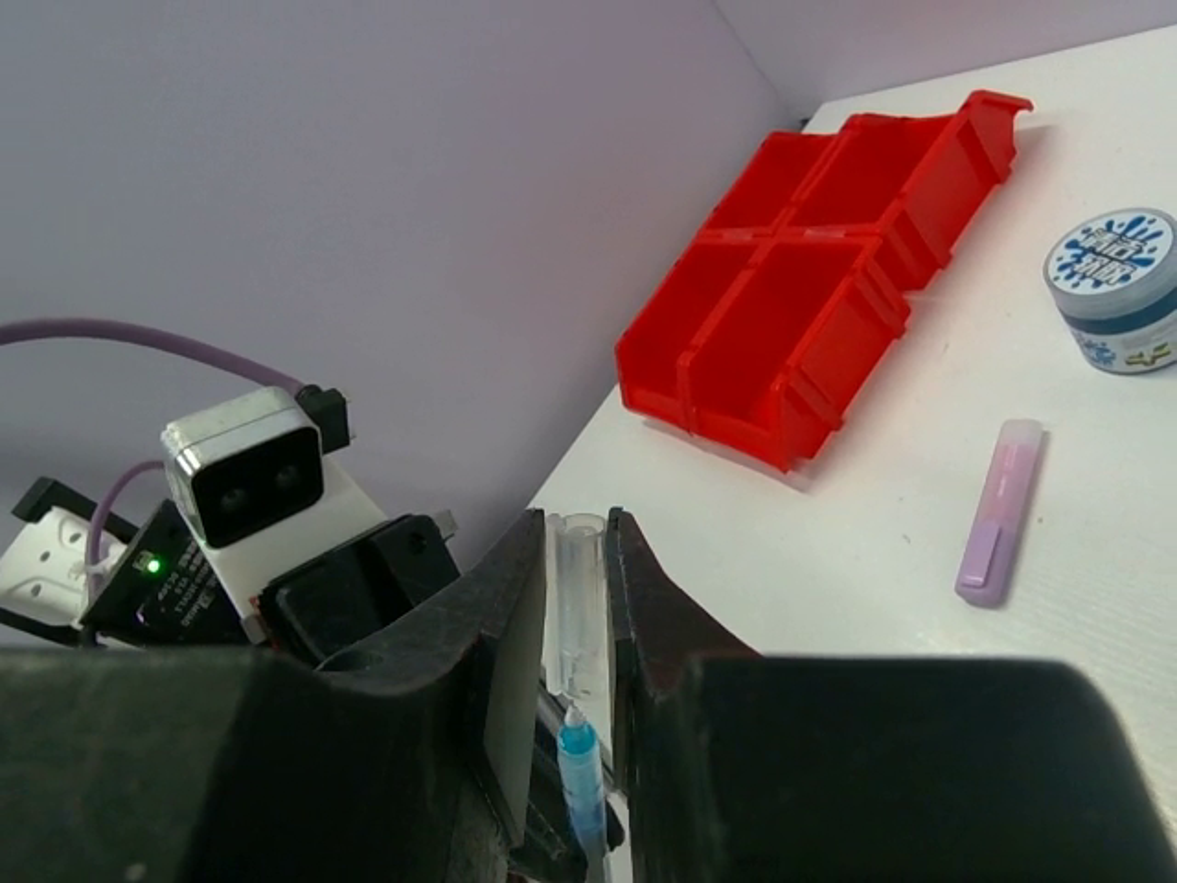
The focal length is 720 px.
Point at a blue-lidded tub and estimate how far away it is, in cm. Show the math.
Location: (1113, 287)
Endpoints: (1109, 212), (1109, 372)
Size in pixels = 372 - 212 = 160 px
True size ≈ 9.0 cm
Depth = focal length · true size / size in pixels = 720 · 9.0 / 160 = 40.5 cm
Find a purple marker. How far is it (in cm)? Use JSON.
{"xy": [999, 534], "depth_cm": 40.1}
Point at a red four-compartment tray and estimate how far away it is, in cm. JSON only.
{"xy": [810, 276], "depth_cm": 60.2}
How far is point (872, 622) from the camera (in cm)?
43.9
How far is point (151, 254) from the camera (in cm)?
62.7
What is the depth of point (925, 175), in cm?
52.7
